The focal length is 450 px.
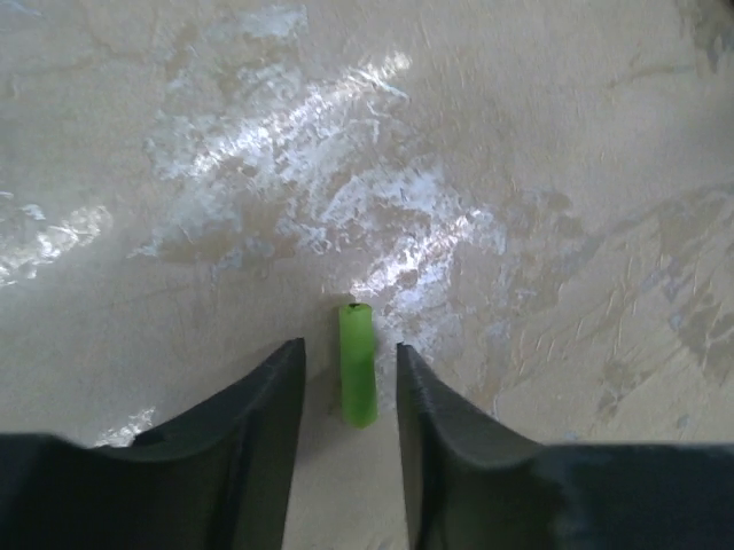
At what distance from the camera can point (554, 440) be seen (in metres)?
0.197

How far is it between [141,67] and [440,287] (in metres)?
0.121

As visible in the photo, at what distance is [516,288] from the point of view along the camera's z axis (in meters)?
0.179

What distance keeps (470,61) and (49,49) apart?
131 millimetres

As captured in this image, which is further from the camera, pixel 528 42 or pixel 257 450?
pixel 528 42

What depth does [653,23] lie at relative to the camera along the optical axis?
0.594 feet

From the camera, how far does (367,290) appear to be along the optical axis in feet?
0.527

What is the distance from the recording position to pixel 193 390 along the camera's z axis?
0.484 ft

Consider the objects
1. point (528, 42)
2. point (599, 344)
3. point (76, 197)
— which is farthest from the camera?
point (599, 344)

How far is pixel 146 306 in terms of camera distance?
5.50 inches

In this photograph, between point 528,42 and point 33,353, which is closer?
point 33,353

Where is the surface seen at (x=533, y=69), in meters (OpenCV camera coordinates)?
(0.060, -0.079, 0.168)

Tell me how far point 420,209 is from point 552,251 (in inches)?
2.40

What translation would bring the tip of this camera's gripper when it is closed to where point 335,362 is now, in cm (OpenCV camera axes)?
(-0.6, 0.6, 1.3)

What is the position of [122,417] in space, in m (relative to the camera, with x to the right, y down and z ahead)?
(-0.081, 0.045, 0.142)

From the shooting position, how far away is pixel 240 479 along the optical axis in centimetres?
7.9

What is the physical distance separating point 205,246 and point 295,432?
0.065 m

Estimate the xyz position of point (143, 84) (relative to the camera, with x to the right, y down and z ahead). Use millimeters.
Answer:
(-68, -58, 131)

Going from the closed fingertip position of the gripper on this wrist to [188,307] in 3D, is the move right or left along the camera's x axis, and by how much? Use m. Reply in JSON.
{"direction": "left", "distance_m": 0.052}

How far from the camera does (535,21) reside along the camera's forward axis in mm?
165

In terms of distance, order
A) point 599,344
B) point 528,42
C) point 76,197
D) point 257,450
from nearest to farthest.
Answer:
point 257,450
point 76,197
point 528,42
point 599,344

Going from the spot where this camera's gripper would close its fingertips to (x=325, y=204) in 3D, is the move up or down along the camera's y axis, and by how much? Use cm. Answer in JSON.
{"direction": "up", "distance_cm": 5.0}

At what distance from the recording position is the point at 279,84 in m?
0.142

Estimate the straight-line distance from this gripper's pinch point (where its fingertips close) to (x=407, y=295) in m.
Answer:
0.033

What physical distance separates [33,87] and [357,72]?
9.4 cm

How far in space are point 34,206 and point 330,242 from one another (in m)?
0.087

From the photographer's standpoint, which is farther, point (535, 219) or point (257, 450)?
point (535, 219)
